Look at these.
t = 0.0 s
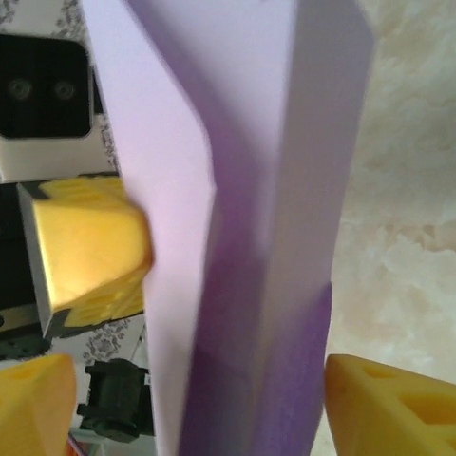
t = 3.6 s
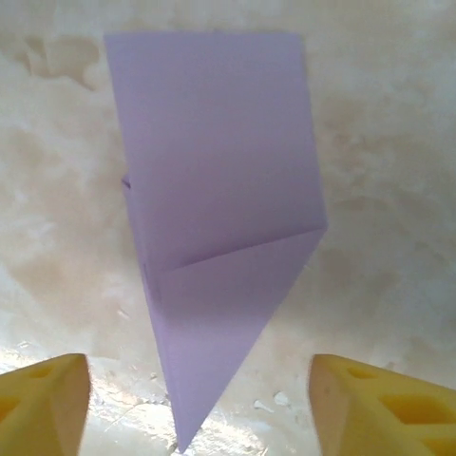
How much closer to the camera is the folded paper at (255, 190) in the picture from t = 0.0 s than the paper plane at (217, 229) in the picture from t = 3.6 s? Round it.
0.12 m

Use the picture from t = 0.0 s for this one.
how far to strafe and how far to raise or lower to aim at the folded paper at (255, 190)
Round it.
right: 0.01 m / up: 0.05 m

